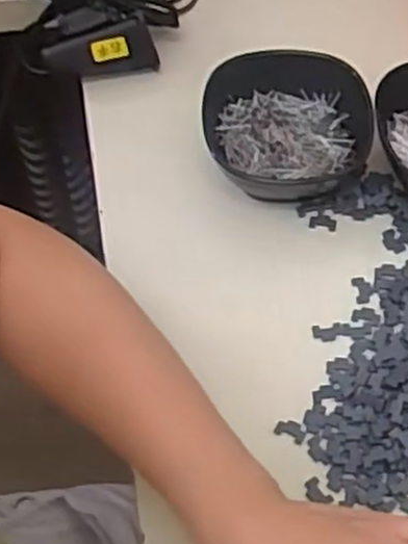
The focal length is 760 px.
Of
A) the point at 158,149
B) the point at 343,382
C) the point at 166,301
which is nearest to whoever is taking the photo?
the point at 343,382

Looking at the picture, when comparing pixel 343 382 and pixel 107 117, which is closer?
pixel 343 382

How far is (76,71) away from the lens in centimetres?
57.0

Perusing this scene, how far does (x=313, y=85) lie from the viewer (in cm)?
53.6

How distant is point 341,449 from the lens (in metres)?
0.42

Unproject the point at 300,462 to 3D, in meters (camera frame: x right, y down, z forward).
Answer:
(0.055, 0.109, 0.424)

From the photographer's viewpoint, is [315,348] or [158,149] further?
[158,149]

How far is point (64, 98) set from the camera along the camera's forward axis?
0.93m

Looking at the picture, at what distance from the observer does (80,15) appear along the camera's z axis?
562 millimetres

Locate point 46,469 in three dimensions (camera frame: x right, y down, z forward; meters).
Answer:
(-0.129, 0.163, 0.627)

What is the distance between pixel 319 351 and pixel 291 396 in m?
0.04

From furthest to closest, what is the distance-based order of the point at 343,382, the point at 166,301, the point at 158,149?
the point at 158,149, the point at 166,301, the point at 343,382

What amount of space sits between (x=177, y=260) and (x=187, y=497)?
0.20 metres

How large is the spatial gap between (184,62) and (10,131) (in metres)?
0.35

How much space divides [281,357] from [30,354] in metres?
0.15

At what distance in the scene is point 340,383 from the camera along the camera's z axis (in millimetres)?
445

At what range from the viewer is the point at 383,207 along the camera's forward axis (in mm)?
509

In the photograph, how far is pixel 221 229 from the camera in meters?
0.53

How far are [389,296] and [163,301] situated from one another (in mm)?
145

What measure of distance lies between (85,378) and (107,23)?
283mm

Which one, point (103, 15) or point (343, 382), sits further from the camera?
point (103, 15)

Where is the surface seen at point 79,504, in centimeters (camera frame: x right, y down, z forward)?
(-9.8, 18.4, 59.5)

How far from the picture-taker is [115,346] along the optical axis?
385 mm
